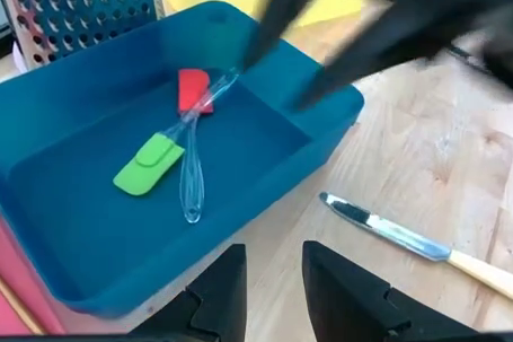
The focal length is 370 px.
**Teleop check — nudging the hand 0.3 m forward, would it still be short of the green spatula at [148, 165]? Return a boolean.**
False

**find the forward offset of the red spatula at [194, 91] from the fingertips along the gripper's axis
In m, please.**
0.265

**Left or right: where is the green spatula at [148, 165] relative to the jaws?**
left

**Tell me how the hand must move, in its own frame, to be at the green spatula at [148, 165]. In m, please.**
left 0.084, down 0.027 and forward 0.192

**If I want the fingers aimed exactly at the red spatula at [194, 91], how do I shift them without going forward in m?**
left 0.053 and up 0.025

